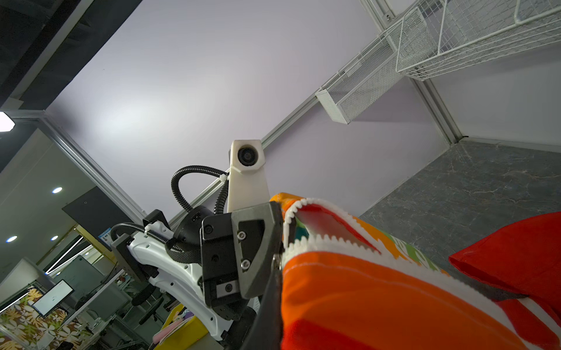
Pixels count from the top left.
1. Could you check if point (492, 123) is closer to the camera than 300 mm? (Y/N)
N
2. What's the as-the-crow-flies distance from point (161, 206) to point (93, 74)? Report lengths in mm. Leave out the unit.
468
3. Could you tell me how far apart point (492, 123) and point (473, 204) really are? Report lengths in mm. Leave out the unit.
249
4. For this image, determine the depth of point (394, 111). Report lengths in mm. Leave out the unit.
660
5. What's the depth to point (110, 67)? Report lengths in mm. Leave out the unit.
645
